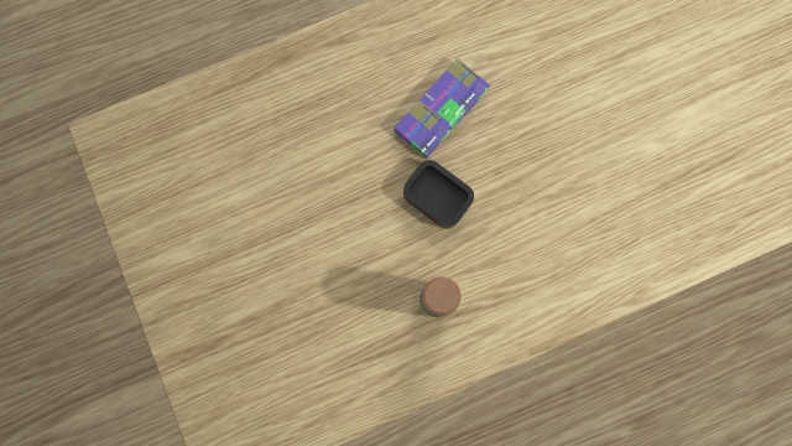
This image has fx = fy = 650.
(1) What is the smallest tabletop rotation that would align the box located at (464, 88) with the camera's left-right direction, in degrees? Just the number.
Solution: 49
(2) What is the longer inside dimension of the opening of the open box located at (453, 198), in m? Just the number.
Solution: 0.084
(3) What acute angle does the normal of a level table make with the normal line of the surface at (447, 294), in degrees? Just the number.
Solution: 0
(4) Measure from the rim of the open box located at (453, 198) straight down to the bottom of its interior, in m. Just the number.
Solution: 0.024
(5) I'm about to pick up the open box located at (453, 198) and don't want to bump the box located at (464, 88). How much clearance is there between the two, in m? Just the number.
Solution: 0.010
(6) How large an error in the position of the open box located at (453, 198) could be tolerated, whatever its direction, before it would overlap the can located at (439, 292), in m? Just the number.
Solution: 0.088
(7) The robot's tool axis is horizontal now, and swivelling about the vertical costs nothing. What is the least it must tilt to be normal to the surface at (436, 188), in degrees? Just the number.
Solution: 90
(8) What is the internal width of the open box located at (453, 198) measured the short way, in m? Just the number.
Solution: 0.056
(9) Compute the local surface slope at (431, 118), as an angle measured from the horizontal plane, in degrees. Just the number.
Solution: 0
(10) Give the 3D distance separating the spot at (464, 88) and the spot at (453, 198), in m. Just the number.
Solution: 0.180
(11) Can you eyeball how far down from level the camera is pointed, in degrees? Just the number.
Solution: 81
